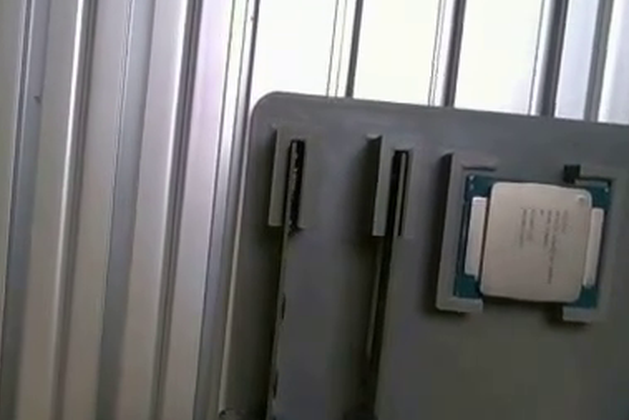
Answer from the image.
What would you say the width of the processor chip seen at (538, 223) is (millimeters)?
37
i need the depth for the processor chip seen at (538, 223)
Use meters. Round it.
0.23
